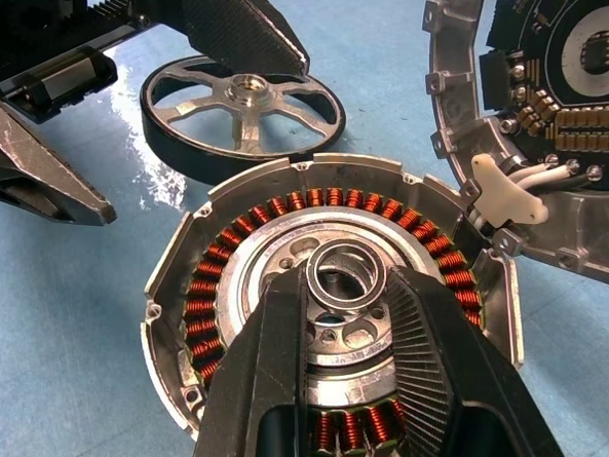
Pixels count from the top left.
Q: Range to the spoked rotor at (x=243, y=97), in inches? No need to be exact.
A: 7in
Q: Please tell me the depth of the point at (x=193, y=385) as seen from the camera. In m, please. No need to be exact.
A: 0.10m
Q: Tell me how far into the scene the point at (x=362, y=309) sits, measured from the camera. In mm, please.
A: 100mm
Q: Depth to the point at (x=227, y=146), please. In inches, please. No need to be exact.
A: 8in
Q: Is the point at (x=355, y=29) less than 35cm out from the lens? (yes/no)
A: yes
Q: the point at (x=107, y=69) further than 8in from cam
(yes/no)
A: no
